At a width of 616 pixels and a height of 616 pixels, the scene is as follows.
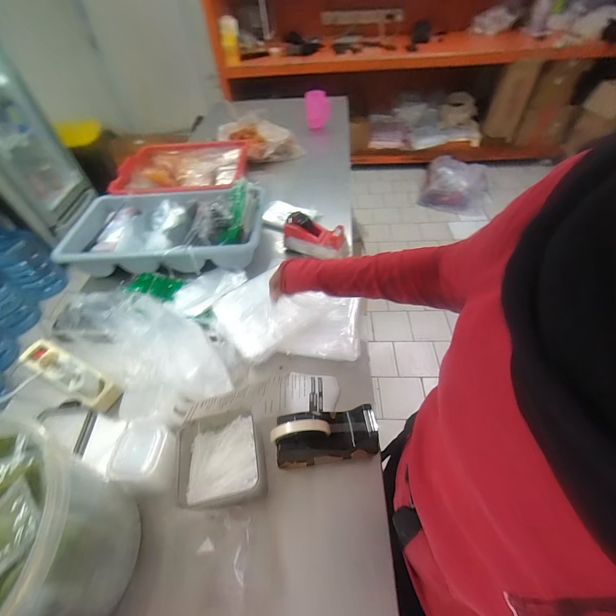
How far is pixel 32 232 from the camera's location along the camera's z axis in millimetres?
2042

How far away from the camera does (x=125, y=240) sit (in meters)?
0.858

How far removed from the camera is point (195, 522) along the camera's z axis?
451 mm

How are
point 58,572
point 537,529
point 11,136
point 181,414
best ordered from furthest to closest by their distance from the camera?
1. point 11,136
2. point 181,414
3. point 58,572
4. point 537,529

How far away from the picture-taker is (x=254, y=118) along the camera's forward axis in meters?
1.201

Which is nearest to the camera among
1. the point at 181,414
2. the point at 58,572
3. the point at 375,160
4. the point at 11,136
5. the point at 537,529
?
the point at 537,529

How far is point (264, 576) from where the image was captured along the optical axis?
1.369ft

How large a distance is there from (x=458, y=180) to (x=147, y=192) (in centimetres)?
218.4

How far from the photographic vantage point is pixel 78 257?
74.9 cm

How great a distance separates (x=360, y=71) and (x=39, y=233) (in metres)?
2.518

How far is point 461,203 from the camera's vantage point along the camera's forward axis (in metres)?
2.276

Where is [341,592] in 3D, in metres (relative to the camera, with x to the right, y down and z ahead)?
(0.045, 0.379, 0.413)

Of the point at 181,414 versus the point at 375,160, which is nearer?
the point at 181,414

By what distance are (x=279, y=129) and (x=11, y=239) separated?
73.83 inches

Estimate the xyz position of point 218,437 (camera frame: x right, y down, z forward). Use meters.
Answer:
(-0.142, 0.206, 0.495)

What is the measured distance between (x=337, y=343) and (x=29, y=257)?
2350mm

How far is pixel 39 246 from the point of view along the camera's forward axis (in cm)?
206.9

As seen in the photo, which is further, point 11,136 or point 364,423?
point 11,136

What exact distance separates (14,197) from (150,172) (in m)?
1.503

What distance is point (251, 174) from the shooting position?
1150mm

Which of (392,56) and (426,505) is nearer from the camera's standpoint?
(426,505)

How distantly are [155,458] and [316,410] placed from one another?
0.852ft

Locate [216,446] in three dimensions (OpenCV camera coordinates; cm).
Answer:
(-14.5, 21.8, 48.8)
